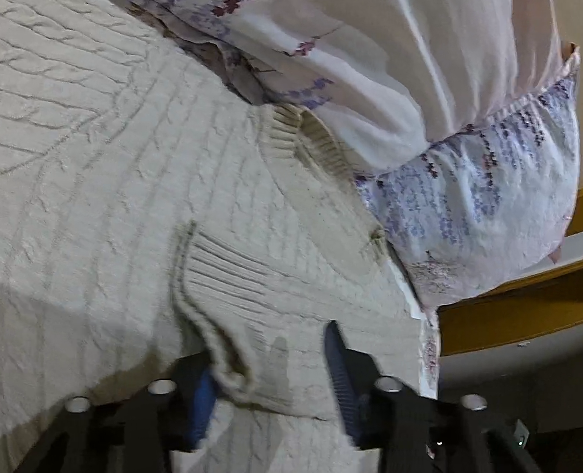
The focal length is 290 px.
### Could you check if pixel x=304, y=434 is closer to the camera than 8 inches?
1) Yes 2) No
1)

### Work out which of pixel x=393, y=123 and pixel x=343, y=232 is closer to the camera.
1) pixel x=393, y=123 2) pixel x=343, y=232
1)

### Which one is less deep in the scene, pixel x=436, y=103 or pixel x=147, y=258?
1) pixel x=147, y=258 2) pixel x=436, y=103
1)

